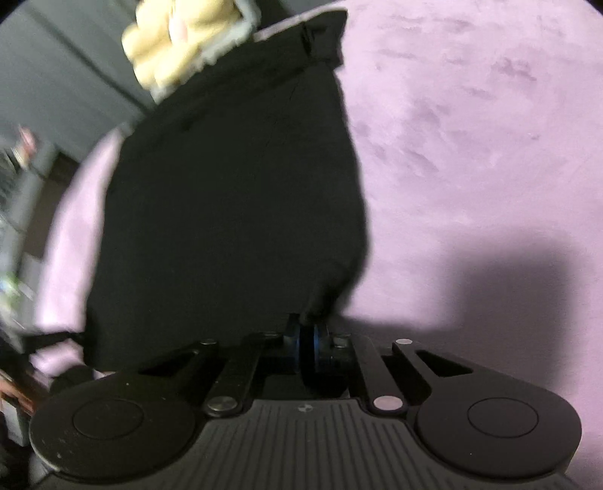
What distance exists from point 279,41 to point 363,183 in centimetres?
27.6

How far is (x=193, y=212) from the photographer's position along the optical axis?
0.833ft

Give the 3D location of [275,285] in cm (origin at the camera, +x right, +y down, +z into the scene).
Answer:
(-2.0, 2.0, 18.2)

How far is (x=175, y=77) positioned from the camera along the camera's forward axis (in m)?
0.685

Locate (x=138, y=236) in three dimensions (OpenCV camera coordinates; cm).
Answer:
(-20.3, -2.2, 29.6)

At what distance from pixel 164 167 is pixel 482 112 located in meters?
0.350

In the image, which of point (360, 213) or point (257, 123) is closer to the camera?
point (360, 213)

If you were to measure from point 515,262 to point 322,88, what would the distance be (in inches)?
8.20

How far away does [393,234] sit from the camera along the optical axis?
0.534ft

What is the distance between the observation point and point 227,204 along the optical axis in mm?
234

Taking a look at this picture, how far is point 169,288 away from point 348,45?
314 mm

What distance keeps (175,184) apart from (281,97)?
15.2cm

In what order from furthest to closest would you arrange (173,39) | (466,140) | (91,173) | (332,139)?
1. (173,39)
2. (91,173)
3. (332,139)
4. (466,140)

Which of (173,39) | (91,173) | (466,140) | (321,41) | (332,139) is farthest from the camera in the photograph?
(173,39)

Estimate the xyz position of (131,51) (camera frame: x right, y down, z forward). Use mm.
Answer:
(-616, -720, 647)

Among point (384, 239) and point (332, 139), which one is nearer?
point (384, 239)

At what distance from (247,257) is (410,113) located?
0.543 ft

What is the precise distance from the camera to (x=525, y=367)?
0.344 ft

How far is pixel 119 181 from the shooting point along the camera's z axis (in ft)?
1.262

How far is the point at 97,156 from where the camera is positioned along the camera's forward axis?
0.565 m

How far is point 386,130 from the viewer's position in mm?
187

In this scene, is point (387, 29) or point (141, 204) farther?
point (141, 204)

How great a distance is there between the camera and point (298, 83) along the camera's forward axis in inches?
9.54
